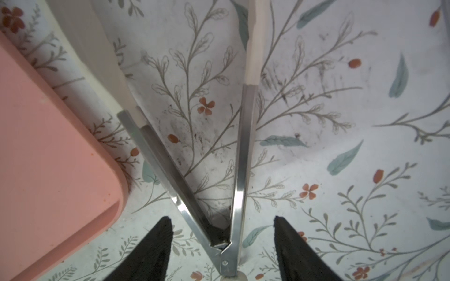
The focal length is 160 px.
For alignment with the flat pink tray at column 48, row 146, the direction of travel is left.
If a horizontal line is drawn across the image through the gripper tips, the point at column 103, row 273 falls below it.
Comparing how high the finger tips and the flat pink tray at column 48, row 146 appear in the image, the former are lower.
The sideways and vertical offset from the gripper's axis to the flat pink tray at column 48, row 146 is 126 mm to the left and 30 mm up.
